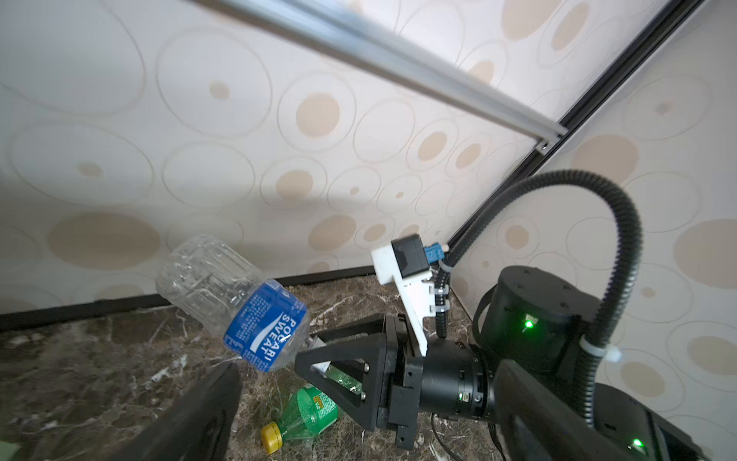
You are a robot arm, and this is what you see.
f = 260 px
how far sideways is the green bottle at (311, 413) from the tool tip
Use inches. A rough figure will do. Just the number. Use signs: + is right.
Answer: -3
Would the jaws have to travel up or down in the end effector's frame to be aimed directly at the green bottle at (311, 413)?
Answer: down
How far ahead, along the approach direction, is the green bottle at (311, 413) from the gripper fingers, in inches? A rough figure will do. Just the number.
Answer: 6
